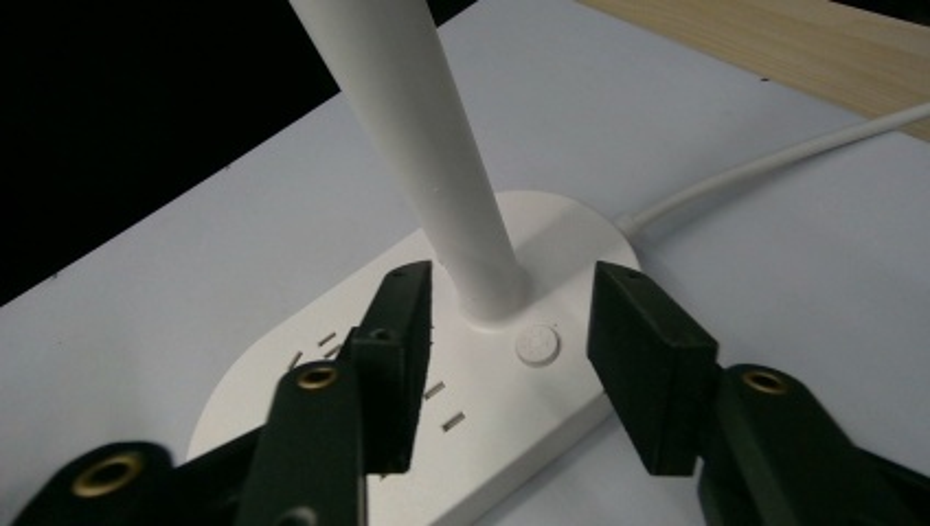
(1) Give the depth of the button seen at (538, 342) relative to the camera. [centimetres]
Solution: about 15.7 cm
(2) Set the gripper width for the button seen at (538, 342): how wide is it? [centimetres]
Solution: about 1.4 cm
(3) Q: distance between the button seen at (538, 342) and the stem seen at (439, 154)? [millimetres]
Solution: about 78 mm
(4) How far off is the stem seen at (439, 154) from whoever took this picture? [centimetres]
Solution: about 10.6 cm
